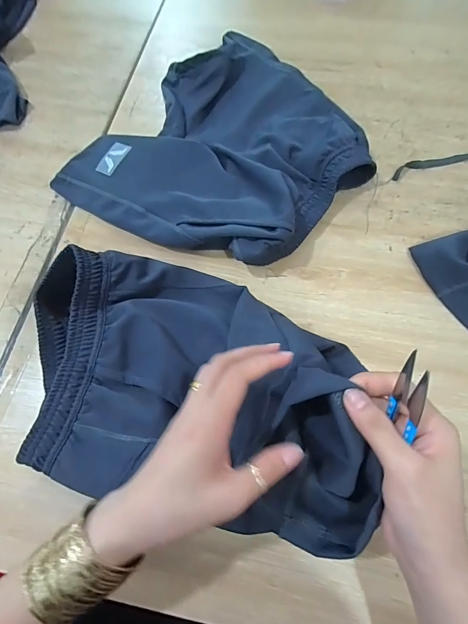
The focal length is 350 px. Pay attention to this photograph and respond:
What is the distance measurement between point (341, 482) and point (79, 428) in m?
0.247

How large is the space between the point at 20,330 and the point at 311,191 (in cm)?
40.0

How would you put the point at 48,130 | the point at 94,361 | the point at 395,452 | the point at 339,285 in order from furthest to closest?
1. the point at 48,130
2. the point at 339,285
3. the point at 94,361
4. the point at 395,452

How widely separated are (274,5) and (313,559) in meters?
0.855

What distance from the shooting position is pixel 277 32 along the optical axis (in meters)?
0.609

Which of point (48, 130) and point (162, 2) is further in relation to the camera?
point (162, 2)

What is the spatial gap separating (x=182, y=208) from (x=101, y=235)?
0.376 feet

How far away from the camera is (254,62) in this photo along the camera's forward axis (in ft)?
1.810

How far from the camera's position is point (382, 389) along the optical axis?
0.765 feet

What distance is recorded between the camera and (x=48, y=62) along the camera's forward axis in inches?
23.26

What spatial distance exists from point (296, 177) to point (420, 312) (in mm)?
230

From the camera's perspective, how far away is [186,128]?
1.654 ft

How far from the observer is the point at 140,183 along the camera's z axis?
464 mm

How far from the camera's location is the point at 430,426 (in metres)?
0.216

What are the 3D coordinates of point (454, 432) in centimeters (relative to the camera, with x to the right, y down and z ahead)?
(13.8, 7.6, 21.6)

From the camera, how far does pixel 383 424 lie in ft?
0.710

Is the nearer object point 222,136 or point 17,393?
point 17,393

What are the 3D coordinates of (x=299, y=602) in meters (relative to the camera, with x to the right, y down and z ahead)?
(0.058, 0.258, 0.306)

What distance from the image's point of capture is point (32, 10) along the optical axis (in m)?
0.634

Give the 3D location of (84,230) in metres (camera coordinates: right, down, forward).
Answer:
(-0.200, -0.108, 0.462)

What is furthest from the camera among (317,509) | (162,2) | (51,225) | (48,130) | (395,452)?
(162,2)

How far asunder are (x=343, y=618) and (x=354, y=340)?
0.834 ft

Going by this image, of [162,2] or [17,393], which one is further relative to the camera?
[162,2]
